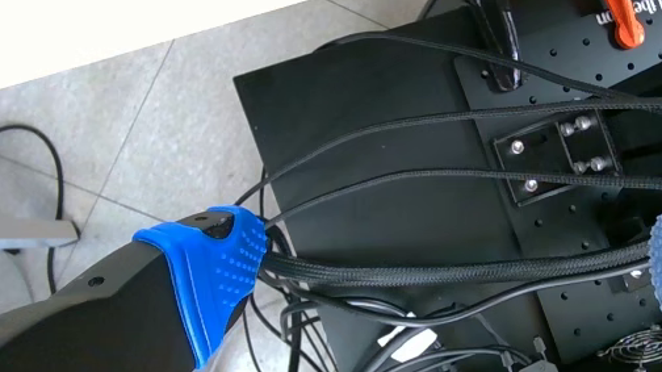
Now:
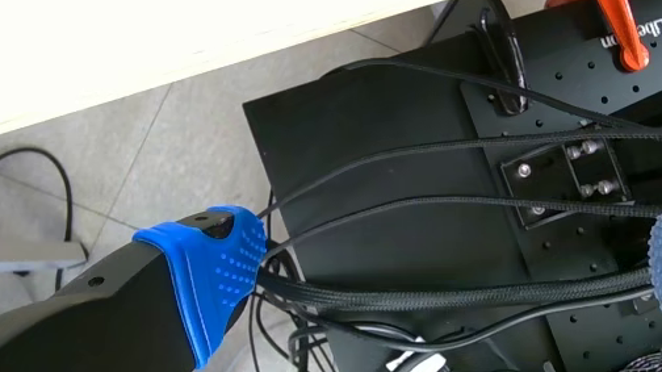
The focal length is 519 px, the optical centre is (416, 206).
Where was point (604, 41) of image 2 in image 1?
[600, 17]
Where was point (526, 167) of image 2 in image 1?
[519, 144]
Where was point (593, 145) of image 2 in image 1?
[586, 121]
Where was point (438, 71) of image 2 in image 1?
[431, 44]
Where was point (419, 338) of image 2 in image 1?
[411, 313]
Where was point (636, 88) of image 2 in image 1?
[631, 66]
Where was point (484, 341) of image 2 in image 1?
[475, 316]
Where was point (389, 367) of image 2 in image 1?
[380, 342]
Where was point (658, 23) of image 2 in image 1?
[654, 0]
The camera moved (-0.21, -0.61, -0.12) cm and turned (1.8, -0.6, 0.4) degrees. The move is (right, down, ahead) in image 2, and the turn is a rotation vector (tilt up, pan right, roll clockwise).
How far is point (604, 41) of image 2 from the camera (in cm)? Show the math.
Match in image 1: (600, 17)
Lens distortion: small
Corrected for the turn = (600, 17) rotated by (-1.8, 0.6, -0.4) degrees = (603, 33)
Shift in y = 33 - 41 = -8 px, too small to triangulate
Depth by eye ≈ 42.3 cm
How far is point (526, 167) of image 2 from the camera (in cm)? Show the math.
Match in image 1: (519, 144)
Lens distortion: small
Corrected for the turn = (519, 144) rotated by (-1.8, 0.6, -0.4) degrees = (524, 160)
Shift in y = 160 - 167 = -7 px, too small to triangulate
Depth by eye ≈ 39.3 cm
